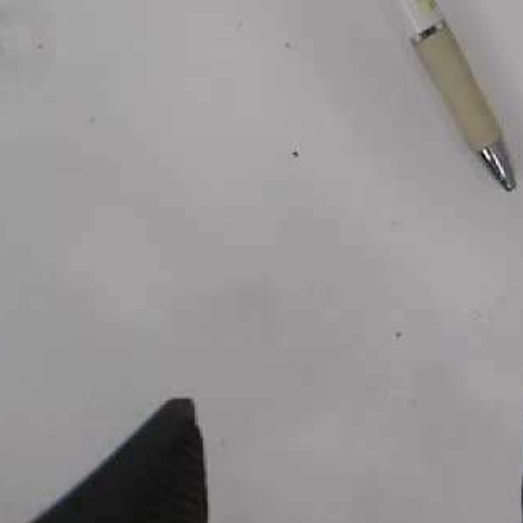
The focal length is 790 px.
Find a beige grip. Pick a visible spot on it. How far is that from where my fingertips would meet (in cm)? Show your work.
Where the fingertips would meet: pixel (361, 419), depth ≈ 12.1 cm
Beige grip: pixel (446, 61), depth ≈ 23.2 cm
Ahead = object depth - fingertip depth = 23.2 - 12.1 = 11.1 cm
Right of the fingertips ≈ 2.4 cm
Down from the fingertips ≈ -8.2 cm
Distance = √(ahead² + right² + down²) = √(11.1² + 2.4² + (-8.2)²) = 14.0 cm
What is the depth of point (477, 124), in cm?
23.6
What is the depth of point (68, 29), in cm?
24.1
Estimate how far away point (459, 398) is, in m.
0.265
